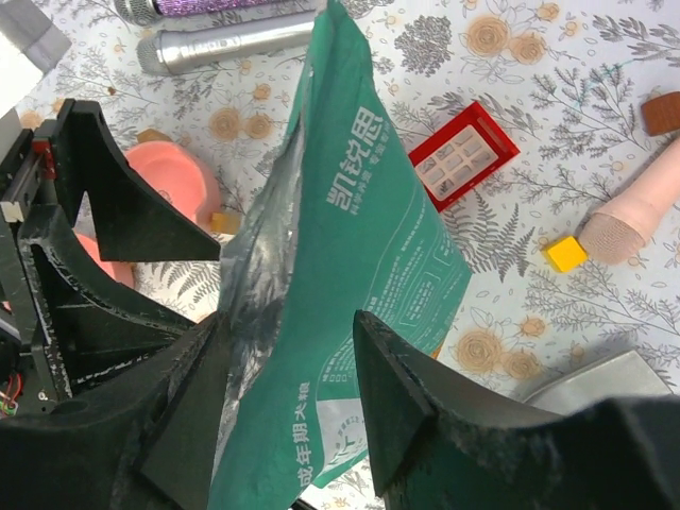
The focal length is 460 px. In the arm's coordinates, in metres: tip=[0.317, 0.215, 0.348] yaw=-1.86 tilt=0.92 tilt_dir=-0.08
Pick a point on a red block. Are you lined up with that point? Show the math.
Red block: pixel (462, 156)
Where the gripper would land if lowered vertically: (290, 316)
Gap right in the image ≈ 0.083 m
Gap up in the image ≈ 0.126 m
Image right, in the arm's axes = (cos(yaw), sin(yaw)) = (cos(-1.86), sin(-1.86)) = (-0.285, -0.958)
Image up, in the arm's axes = (-sin(yaw), cos(yaw)) = (0.958, -0.285)
Move = gap right × image right + gap up × image up = 0.083 × (-0.285, -0.958) + 0.126 × (0.958, -0.285) = (0.097, -0.115) m
New position = tip + move = (0.317, 0.215) + (0.097, -0.115) = (0.414, 0.100) m
Length of the move = √(0.097² + (-0.115)²) = 0.150 m
Lined up (within 0.02 m)? 0.150 ≥ 0.02, so no
